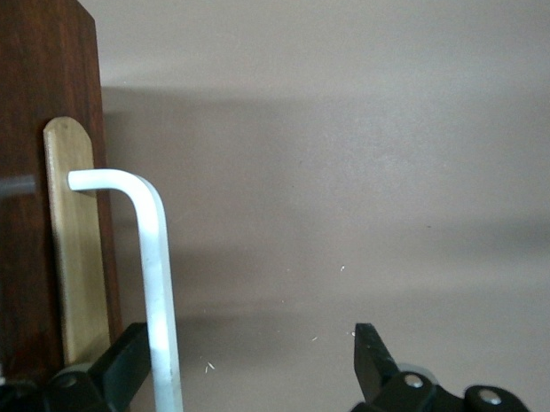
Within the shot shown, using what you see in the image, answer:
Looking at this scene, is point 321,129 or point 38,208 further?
point 321,129

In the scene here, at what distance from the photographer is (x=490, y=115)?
273mm

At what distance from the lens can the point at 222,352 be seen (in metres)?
0.28

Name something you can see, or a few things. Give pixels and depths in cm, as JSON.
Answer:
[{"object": "handle", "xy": [158, 280], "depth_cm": 12.6}]

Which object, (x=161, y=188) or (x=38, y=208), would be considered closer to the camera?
(x=38, y=208)

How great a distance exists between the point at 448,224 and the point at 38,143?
0.27m

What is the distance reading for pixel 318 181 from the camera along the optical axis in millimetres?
276

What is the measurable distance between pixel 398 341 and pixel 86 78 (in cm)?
27.8

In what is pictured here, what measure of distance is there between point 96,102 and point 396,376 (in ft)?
0.56

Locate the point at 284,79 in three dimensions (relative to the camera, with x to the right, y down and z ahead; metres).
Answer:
(0.007, -0.101, 0.276)

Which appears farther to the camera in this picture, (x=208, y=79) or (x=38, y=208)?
(x=208, y=79)

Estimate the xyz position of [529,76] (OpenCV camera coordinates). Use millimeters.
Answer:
(201, -102, 271)

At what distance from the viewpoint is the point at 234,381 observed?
27.8 cm

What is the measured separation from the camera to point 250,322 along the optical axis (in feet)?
0.91

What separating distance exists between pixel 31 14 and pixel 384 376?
0.605 feet

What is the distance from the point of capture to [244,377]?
0.28 m

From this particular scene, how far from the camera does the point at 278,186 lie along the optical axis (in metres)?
0.28

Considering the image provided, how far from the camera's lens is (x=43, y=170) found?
129 mm
